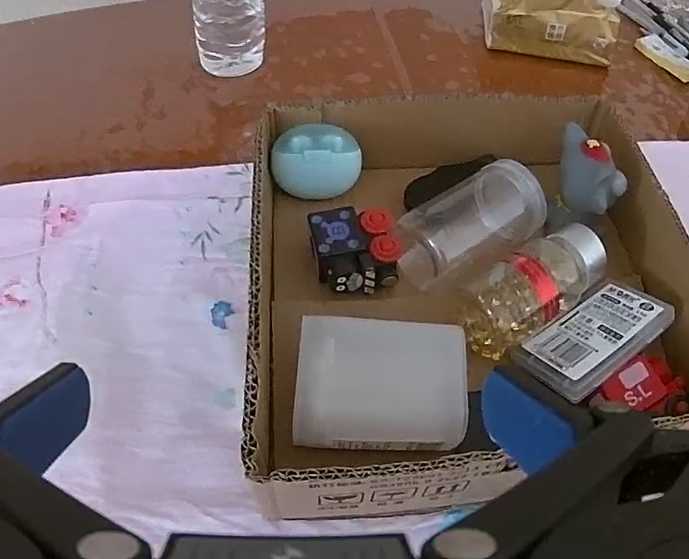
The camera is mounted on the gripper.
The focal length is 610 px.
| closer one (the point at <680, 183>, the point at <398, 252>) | the point at <398, 252> |
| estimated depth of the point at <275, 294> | 36.2 cm |
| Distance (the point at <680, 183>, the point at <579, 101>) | 13.5 cm |
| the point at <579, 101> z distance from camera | 39.9 cm |
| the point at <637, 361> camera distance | 30.6 cm |
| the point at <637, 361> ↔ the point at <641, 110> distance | 31.5 cm |
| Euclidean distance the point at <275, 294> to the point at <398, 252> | 7.7 cm |
